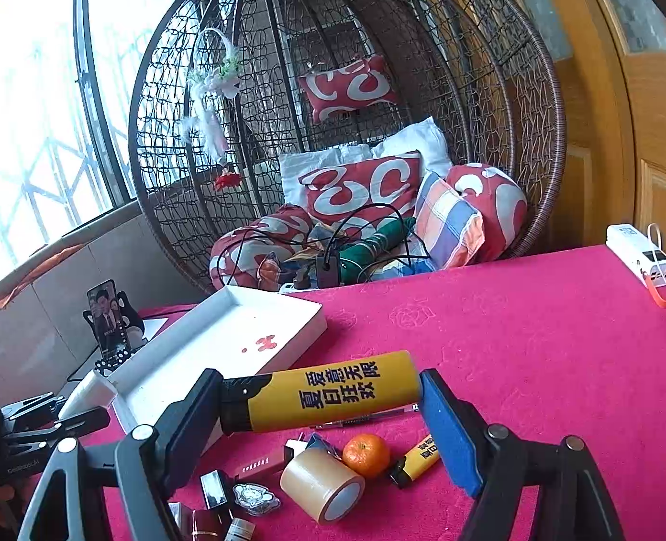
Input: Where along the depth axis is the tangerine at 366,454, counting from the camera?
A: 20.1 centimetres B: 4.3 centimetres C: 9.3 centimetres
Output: A
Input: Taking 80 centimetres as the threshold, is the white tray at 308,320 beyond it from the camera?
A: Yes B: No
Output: B
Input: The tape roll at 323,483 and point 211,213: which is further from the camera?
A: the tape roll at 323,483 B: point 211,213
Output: B
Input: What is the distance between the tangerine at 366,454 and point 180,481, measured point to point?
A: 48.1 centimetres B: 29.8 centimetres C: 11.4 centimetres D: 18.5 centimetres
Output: D
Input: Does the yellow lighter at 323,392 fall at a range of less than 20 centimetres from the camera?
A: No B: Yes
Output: B
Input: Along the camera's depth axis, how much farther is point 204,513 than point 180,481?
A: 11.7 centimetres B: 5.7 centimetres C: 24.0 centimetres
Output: A
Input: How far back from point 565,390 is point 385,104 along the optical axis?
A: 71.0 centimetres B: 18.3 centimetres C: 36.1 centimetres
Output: A
